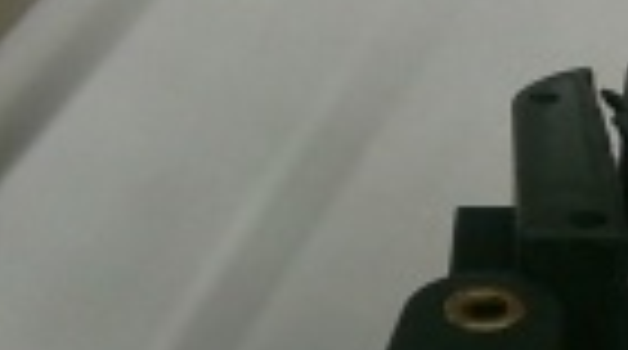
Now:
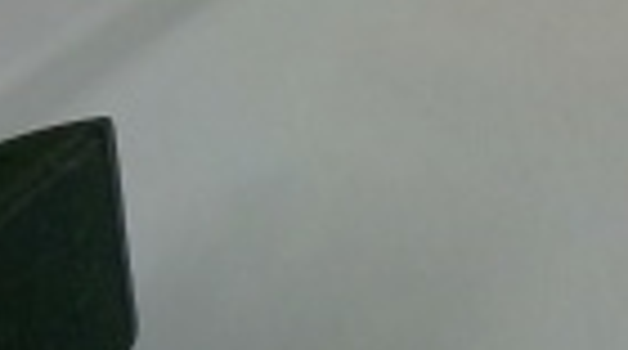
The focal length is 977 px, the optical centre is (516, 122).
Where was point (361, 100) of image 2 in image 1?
out of view
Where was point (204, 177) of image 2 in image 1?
out of view
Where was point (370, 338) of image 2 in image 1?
out of view
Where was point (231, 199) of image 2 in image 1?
out of view
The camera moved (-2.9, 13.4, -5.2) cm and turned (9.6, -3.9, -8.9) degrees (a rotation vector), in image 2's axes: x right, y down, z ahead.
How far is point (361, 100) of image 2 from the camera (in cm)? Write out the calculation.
Match in image 1: out of view, so can't triangulate
Estimated depth ≈ 19.5 cm
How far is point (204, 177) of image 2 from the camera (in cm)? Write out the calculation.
Match in image 1: out of view, so can't triangulate
Estimated depth ≈ 17.9 cm
